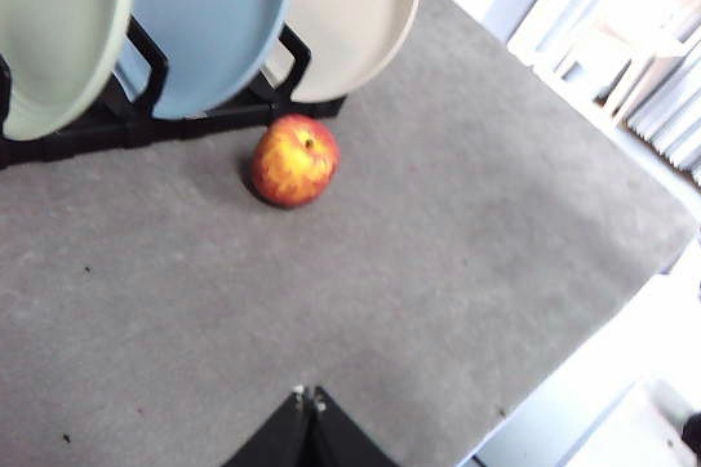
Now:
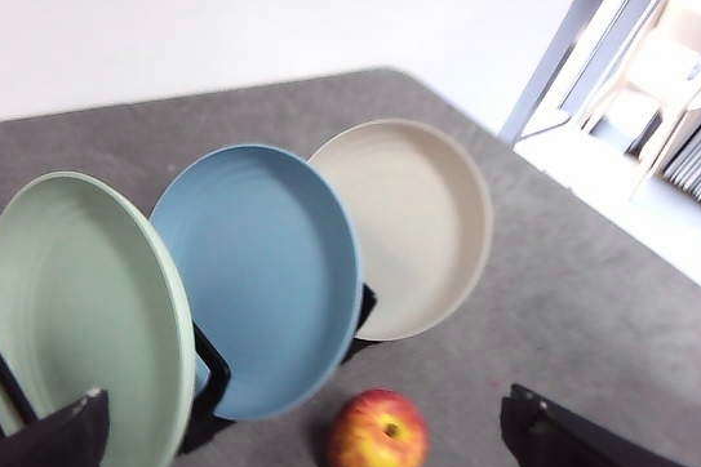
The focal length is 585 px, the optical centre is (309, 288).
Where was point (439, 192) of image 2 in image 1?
out of view
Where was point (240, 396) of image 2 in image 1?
[178, 101]
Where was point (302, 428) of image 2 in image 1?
[233, 158]
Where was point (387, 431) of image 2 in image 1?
[305, 144]
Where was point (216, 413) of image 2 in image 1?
[154, 113]
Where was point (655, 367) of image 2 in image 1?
[560, 189]
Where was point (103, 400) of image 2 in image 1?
on the gripper
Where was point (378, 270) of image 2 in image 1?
[318, 42]
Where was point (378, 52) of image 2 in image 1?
out of view
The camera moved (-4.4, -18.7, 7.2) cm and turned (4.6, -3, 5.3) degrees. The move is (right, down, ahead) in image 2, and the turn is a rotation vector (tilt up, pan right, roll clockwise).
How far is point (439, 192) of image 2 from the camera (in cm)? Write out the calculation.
In image 1: out of view, so can't triangulate
Depth by eye ≈ 53.1 cm
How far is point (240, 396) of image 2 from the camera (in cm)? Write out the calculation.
In image 1: (178, 101)
Lens distortion: small
Without the rotation = (178, 101) rotated by (-4.6, 3, -5.3) degrees = (198, 164)
Parallax in y = 164 - 396 = -232 px
Pixels from centre = 164 - 288 = -124 px
Depth = (focal length * move down - pixels from centre * move ahead) / parallax = (585 * (-18.7) - (-124) * 7.2) / (-232) = (-10939.5 - (-892.8)) / (-232) = -10046.7 / (-232) = 43.3 cm
